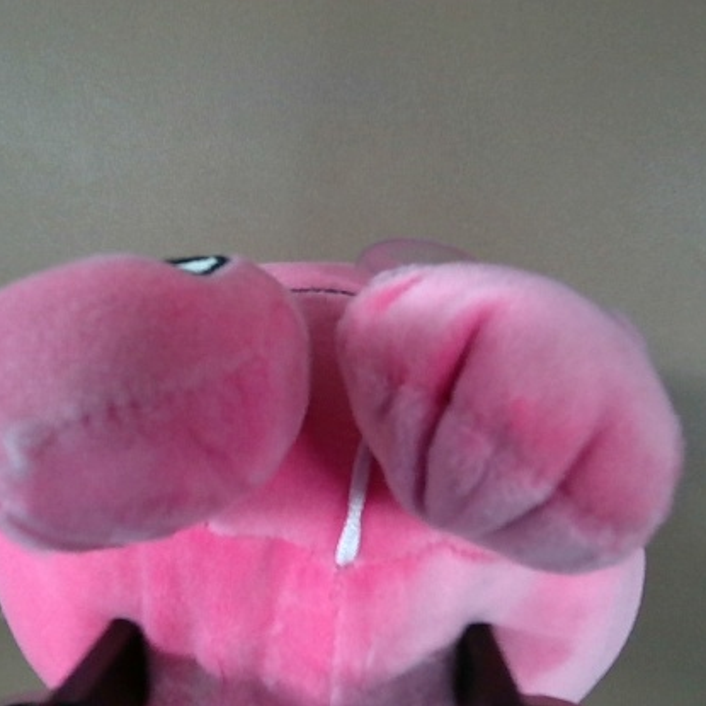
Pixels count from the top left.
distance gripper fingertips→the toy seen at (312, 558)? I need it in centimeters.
Looks like 5.3 cm.
